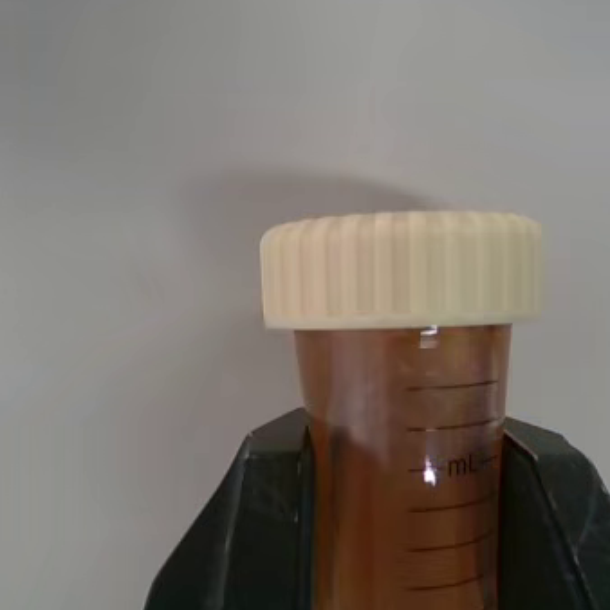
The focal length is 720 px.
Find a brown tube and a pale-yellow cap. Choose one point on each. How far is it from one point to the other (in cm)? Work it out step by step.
Brown tube: pixel (410, 560), depth ~ 8.4 cm
Pale-yellow cap: pixel (403, 271), depth ~ 7.9 cm
Difference in the image plane ~ 3.3 cm
Depth difference = 8.4 - 7.9 = 0.5 cm
Distance = sqrt(difference in the image plane**2 + depth difference**2) = sqrt(3.3**2 + 0.5**2) = 3.3 cm
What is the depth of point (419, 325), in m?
0.080
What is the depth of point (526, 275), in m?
0.083
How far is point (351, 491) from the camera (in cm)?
8.5
